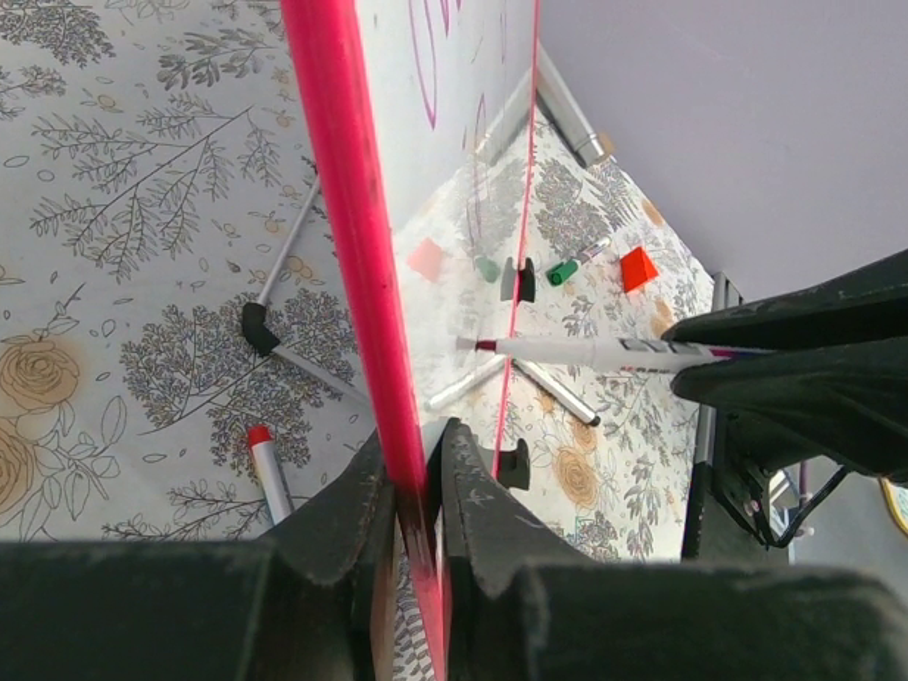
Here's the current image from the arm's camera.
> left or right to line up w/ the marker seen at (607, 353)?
right
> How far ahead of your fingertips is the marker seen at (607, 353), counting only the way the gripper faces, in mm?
41
